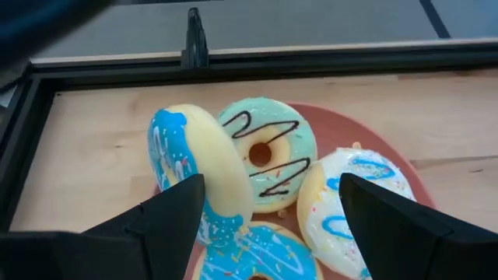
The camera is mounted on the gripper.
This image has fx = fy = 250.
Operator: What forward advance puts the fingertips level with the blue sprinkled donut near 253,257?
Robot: 2.3 centimeters
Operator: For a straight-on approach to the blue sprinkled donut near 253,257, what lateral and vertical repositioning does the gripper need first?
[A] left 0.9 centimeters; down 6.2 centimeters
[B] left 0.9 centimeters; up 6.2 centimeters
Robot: A
